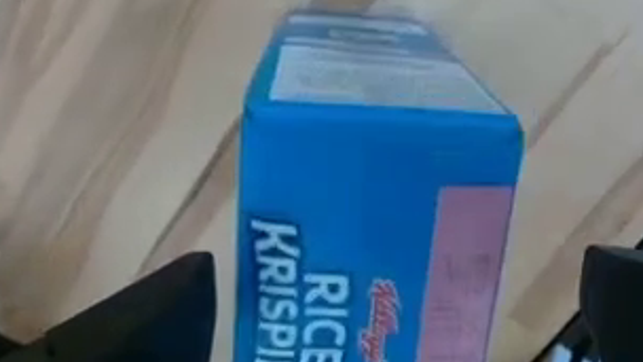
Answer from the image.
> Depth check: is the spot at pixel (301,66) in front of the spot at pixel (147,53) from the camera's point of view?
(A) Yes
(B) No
A
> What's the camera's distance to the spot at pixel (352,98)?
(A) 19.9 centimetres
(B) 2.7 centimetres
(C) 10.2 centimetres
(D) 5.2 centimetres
C
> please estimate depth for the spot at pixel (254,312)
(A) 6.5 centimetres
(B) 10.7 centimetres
B
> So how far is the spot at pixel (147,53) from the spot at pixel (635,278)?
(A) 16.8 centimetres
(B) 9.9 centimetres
A
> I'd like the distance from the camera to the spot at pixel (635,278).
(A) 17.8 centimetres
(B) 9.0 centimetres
B
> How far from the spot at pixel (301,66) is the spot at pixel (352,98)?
2.4 centimetres.
